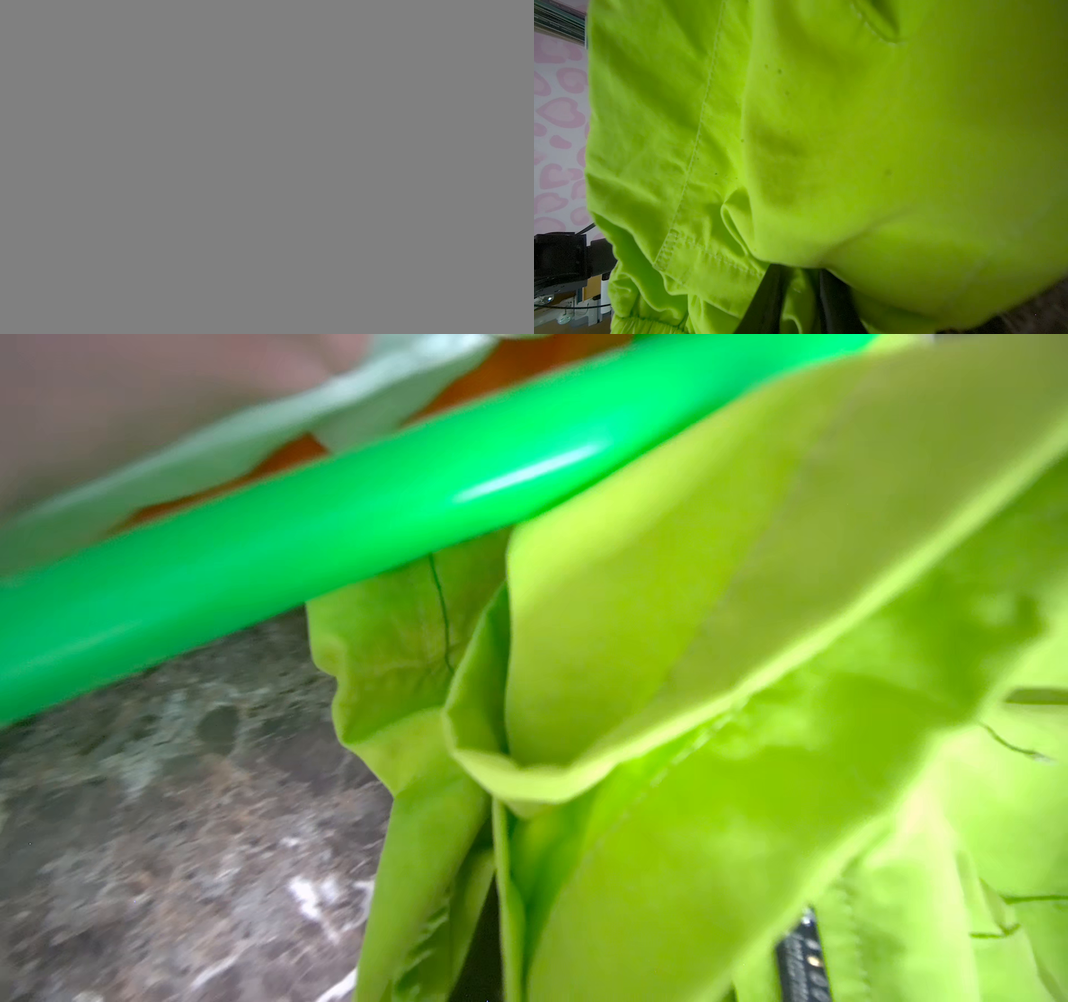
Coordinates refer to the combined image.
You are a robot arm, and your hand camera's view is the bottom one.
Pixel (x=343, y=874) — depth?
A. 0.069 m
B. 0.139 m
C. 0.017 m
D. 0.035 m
B
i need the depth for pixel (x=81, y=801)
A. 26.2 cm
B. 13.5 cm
B
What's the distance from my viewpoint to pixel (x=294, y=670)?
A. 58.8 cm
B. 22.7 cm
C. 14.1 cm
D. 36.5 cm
C
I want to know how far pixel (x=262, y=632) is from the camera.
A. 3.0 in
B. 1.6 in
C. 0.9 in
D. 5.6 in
D
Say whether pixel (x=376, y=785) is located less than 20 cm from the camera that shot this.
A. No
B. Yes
B
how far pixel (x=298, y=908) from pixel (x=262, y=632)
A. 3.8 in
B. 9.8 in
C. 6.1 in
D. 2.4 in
A
